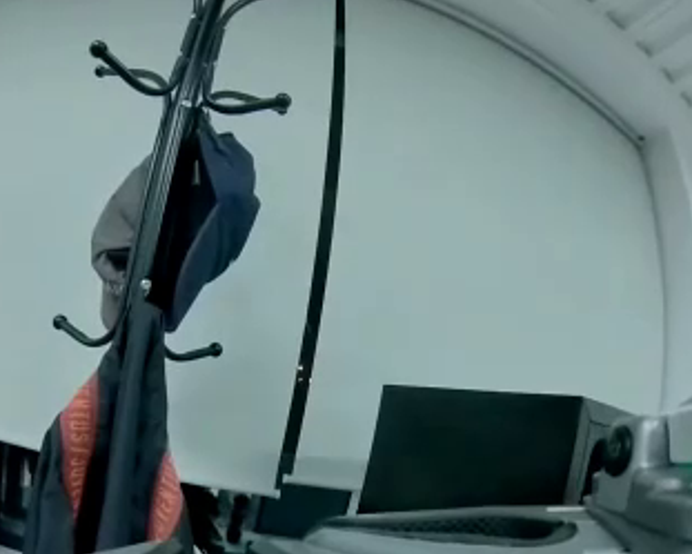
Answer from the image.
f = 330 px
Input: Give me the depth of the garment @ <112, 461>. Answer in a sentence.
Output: In camera coordinates, the garment @ <112, 461> has a depth of 16cm.
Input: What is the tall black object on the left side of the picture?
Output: A coat rack
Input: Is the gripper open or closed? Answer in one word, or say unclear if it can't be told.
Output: Unclear
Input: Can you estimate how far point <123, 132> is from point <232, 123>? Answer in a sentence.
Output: From point <232, 123> to point <123, 132> it is 29cm.
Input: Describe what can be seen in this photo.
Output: A black coat stand with curved hooks holds caps and a dark garment with orange-red panels. Behind it is a pale wall or panel with a thin black strip running down it. A dark box-shaped object sits at the lower right, next to part of some grey equipment.
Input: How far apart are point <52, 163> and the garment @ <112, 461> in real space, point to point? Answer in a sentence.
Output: The real-world distance between point <52, 163> and the garment @ <112, 461> is approximately 90cm.
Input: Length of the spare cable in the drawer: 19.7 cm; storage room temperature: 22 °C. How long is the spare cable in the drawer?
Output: 19.7 cm
